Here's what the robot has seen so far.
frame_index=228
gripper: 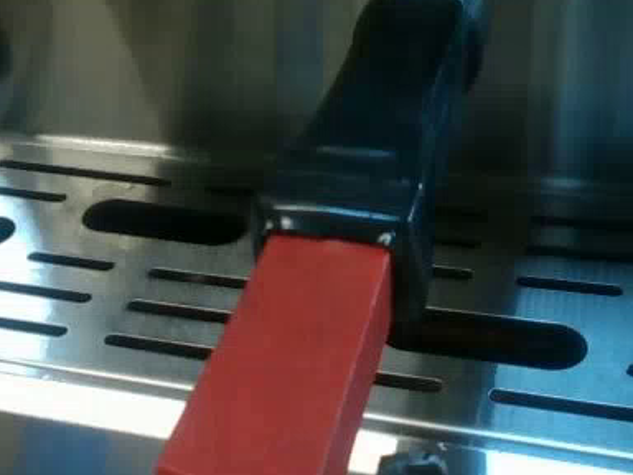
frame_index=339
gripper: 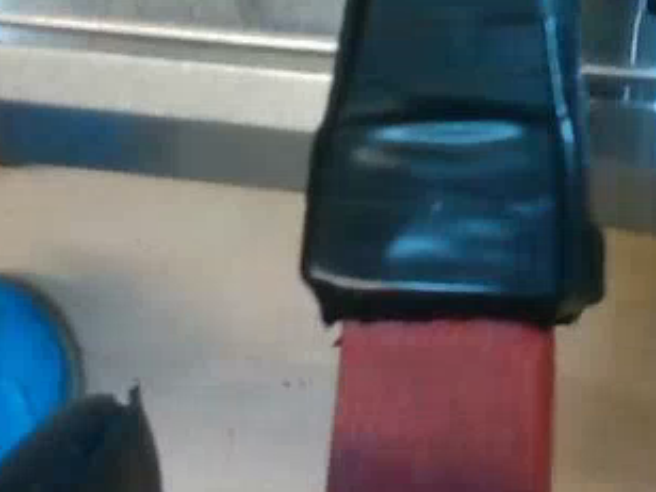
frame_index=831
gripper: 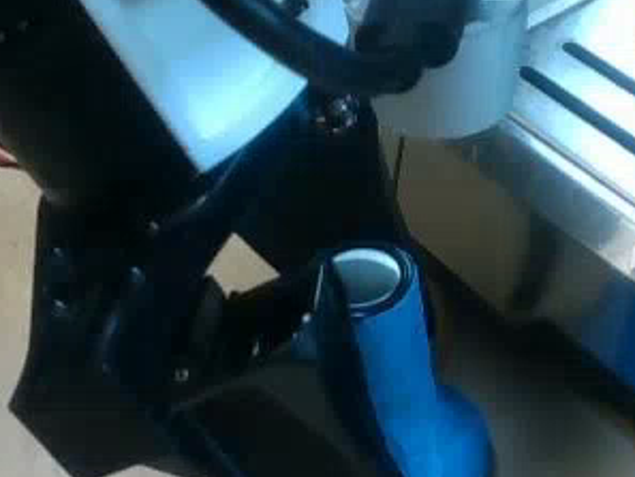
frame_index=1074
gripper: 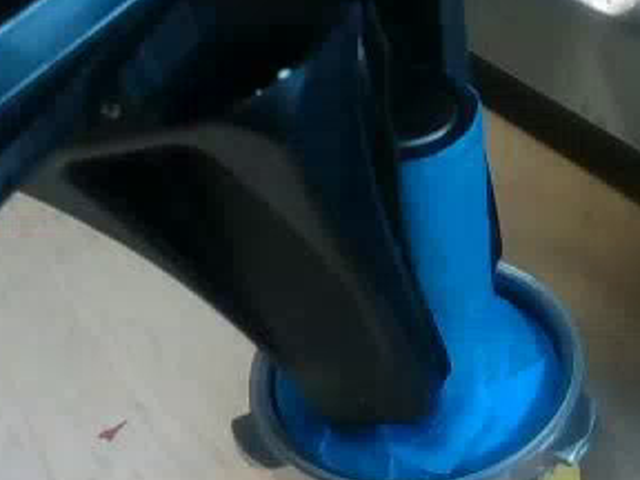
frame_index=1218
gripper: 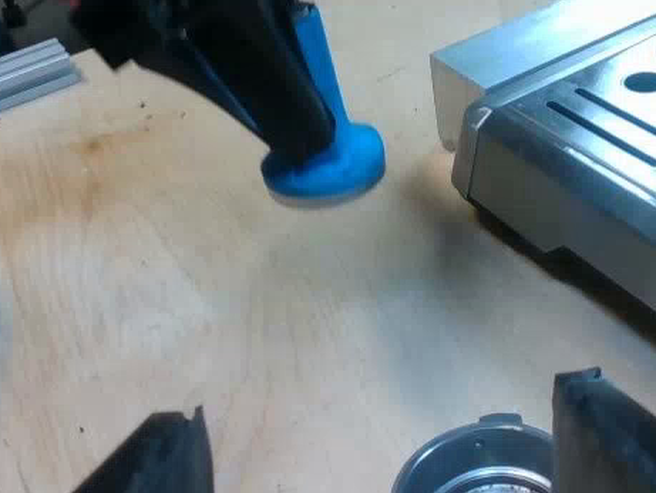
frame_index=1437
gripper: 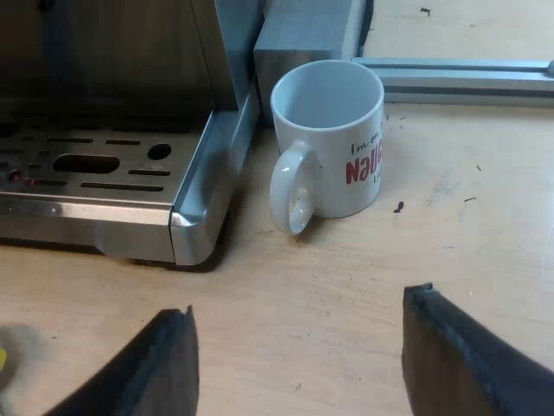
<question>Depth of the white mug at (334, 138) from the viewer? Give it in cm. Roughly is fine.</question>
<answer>36</answer>
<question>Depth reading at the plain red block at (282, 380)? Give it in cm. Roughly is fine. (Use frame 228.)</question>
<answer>13</answer>
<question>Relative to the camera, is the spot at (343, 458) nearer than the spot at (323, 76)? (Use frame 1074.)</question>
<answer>no</answer>
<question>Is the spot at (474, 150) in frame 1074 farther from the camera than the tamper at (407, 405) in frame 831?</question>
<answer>no</answer>
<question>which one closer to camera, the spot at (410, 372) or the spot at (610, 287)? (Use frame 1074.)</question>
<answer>spot at (410, 372)</answer>
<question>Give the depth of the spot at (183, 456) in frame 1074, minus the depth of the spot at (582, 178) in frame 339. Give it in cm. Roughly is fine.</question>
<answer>16</answer>
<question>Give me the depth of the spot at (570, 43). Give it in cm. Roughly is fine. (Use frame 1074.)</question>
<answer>29</answer>
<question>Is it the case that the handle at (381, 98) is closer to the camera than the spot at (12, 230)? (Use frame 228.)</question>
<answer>yes</answer>
